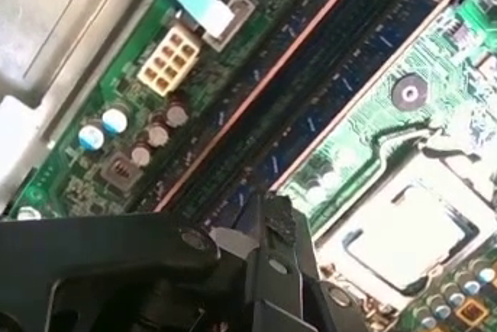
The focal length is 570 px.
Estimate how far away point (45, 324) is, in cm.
7.3
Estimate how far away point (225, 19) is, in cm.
15.4
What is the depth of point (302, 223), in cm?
14.9
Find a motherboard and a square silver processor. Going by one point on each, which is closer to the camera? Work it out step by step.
Motherboard: at (471, 86), depth: about 18.7 cm
Square silver processor: at (419, 226), depth: about 20.8 cm
Compare the depths: 18.7 < 20.8
Closer to the camera: motherboard
